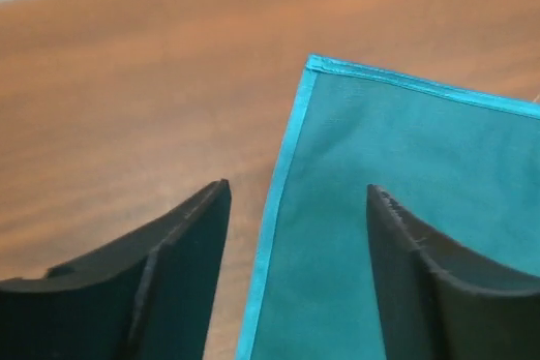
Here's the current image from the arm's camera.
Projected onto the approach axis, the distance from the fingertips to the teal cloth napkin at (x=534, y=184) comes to 4 cm.
